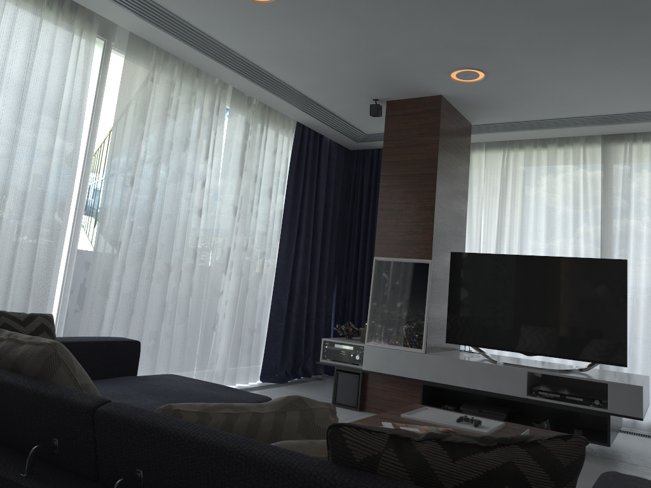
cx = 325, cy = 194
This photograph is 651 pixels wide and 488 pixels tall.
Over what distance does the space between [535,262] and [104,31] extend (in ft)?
11.5

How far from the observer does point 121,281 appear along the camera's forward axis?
12.8 feet

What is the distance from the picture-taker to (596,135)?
531 cm

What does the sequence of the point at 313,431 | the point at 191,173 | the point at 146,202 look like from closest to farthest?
the point at 313,431
the point at 146,202
the point at 191,173

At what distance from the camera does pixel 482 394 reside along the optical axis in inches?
153

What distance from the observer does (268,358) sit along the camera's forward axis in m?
5.32

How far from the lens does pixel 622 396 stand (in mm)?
3459

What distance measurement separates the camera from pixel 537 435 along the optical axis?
3.01 feet

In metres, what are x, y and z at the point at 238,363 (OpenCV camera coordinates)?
(-0.77, 1.48, 4.92)

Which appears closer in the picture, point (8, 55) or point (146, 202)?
point (8, 55)

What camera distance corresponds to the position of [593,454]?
12.2ft

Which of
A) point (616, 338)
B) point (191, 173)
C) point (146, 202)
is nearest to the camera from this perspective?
point (616, 338)

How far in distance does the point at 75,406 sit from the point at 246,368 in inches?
157

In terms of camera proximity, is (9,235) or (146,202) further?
(146,202)

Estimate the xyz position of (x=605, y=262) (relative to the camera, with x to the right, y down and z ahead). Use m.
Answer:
(1.91, 0.47, 3.84)

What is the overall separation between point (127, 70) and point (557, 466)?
3.82 m

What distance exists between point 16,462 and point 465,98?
406 cm

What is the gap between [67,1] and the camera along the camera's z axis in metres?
3.67

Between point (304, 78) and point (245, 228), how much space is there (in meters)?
1.45

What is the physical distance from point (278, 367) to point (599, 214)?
3.32 meters

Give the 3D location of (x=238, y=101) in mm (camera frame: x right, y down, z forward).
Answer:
(-777, -823, 4990)

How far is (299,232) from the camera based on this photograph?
5.74 meters

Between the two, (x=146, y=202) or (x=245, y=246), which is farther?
(x=245, y=246)
